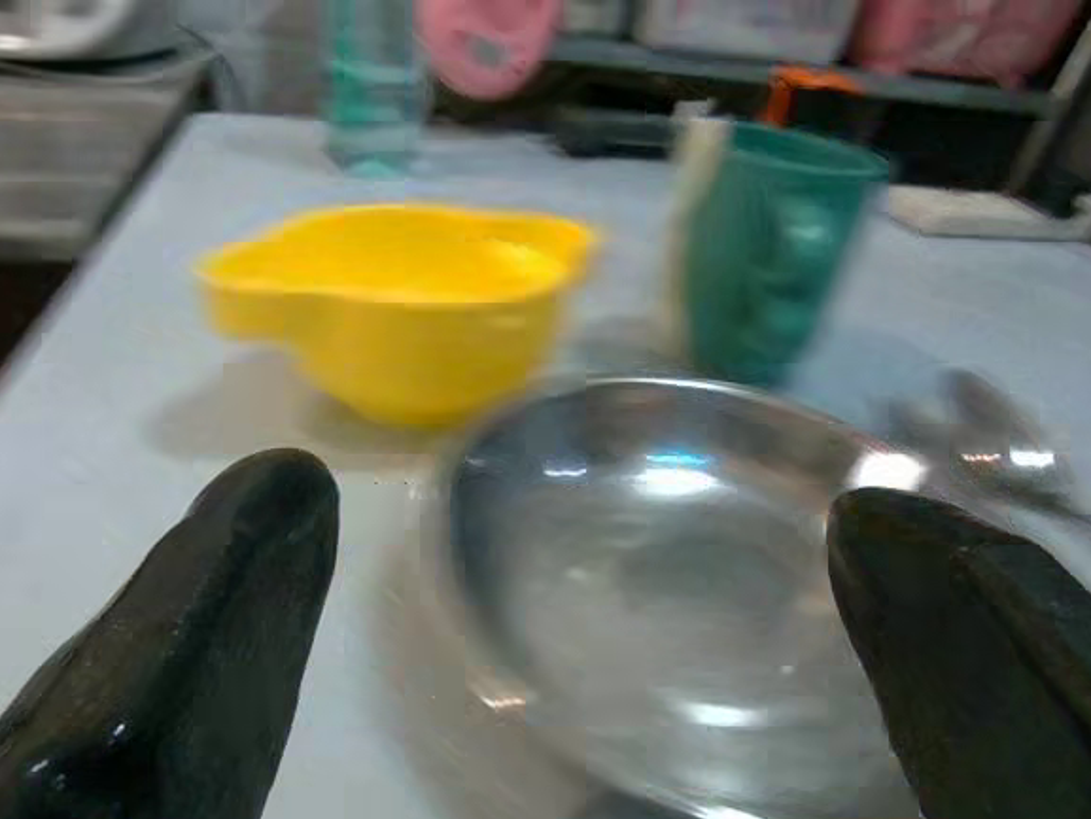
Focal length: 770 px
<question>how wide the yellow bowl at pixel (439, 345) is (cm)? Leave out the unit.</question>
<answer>11</answer>
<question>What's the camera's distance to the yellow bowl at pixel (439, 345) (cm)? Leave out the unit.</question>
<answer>23</answer>
